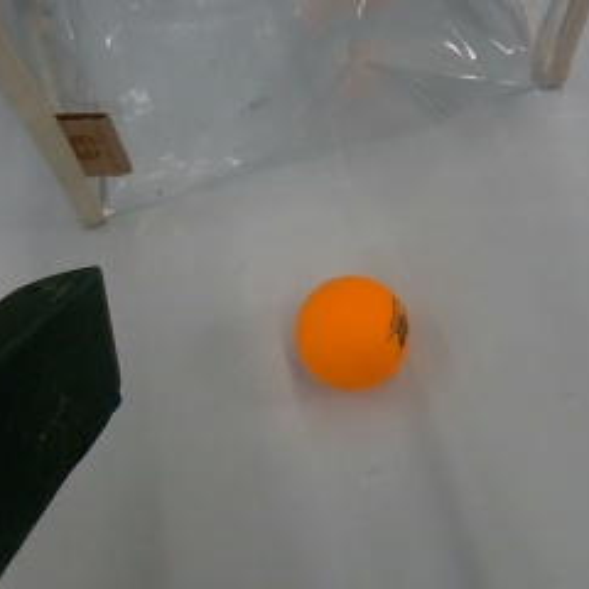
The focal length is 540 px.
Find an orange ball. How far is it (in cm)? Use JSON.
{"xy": [349, 325], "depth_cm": 17.4}
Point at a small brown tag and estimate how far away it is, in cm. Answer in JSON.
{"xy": [89, 131], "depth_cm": 18.7}
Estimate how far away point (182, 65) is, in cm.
26.6
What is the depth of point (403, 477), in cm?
18.8
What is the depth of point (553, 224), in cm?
22.8
